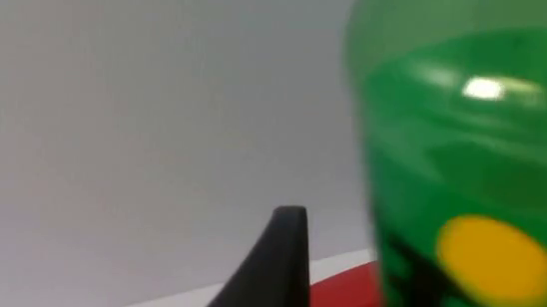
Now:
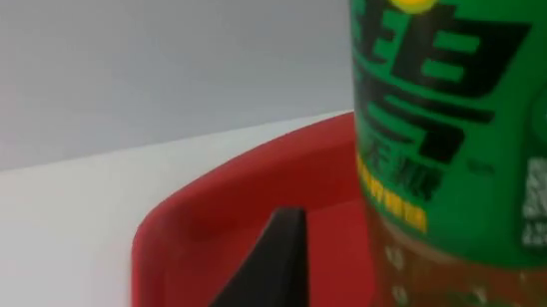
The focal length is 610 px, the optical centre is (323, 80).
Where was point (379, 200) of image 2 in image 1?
moved
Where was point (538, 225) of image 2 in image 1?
out of view
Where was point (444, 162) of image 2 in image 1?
moved
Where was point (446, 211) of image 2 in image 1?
moved
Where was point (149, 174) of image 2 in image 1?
out of view
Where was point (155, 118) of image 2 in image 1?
[126, 275]
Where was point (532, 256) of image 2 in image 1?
moved
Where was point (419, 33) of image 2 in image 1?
moved
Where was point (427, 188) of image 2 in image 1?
moved
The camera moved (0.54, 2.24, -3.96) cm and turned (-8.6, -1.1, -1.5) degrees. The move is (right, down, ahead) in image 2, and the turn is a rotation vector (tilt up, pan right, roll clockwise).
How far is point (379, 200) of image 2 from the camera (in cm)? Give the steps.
Same point in image 1: it moved, so can't triangulate
Depth ~ 12.8 cm
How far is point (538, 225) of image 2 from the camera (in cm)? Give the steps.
Same point in image 1: out of view, so can't triangulate
Depth ~ 11.1 cm
